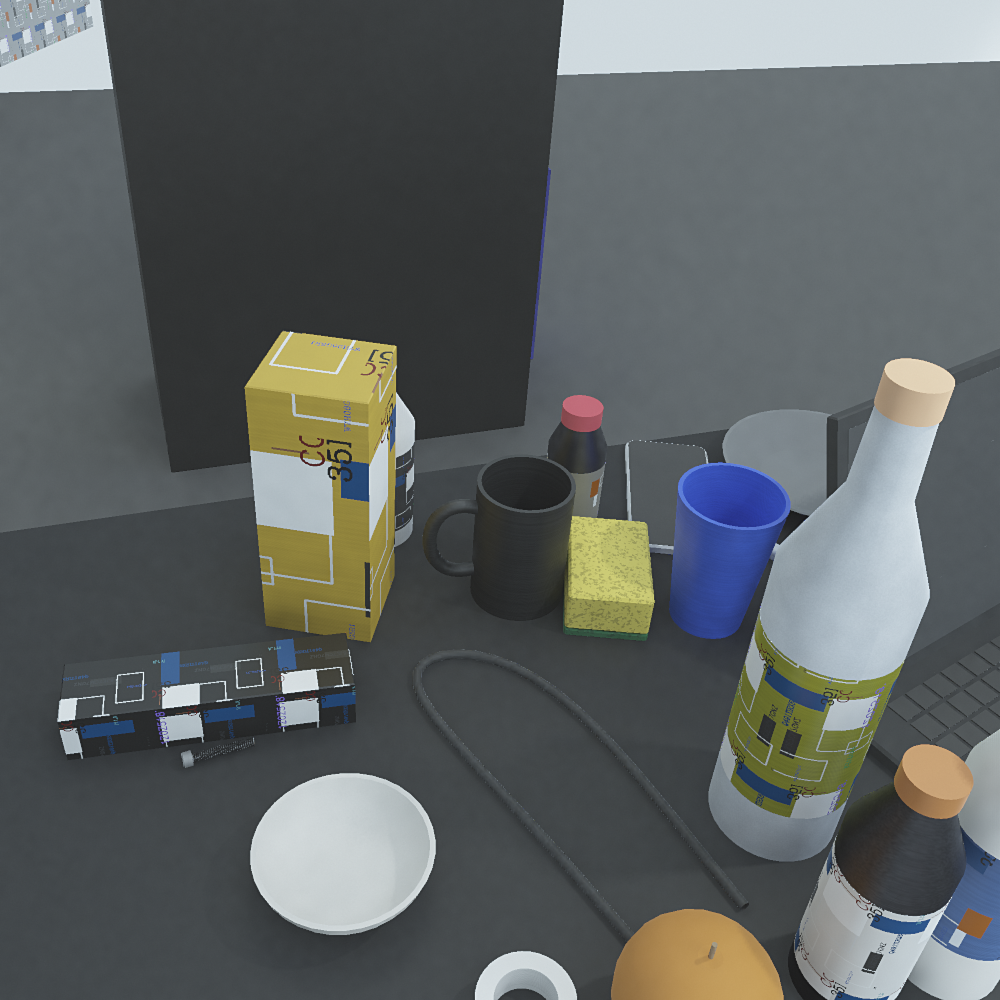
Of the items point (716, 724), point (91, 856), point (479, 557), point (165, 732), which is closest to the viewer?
point (91, 856)

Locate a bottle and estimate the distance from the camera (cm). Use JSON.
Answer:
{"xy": [884, 882], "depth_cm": 48.3}

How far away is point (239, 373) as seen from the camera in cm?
234.0

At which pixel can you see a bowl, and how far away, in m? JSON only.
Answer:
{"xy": [342, 853], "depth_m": 0.605}

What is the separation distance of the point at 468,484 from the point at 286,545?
229 mm

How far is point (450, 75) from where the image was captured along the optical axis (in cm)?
210.5

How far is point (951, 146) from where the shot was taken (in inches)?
183.54

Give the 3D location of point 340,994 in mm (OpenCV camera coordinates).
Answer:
(-80, 248, 544)

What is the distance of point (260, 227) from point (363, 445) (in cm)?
165.0

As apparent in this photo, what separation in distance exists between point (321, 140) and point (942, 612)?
1.689 metres

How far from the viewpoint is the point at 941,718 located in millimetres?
704

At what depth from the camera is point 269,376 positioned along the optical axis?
2.108 feet

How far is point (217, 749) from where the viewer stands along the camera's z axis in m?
0.653

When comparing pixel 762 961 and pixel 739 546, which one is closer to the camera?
pixel 762 961

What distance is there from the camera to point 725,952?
1.627 feet

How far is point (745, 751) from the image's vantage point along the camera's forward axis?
23.46 inches

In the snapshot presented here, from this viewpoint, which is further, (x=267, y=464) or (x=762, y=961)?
(x=267, y=464)

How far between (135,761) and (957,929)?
0.462 meters

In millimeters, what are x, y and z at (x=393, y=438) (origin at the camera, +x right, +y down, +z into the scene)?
(-71, -41, 717)
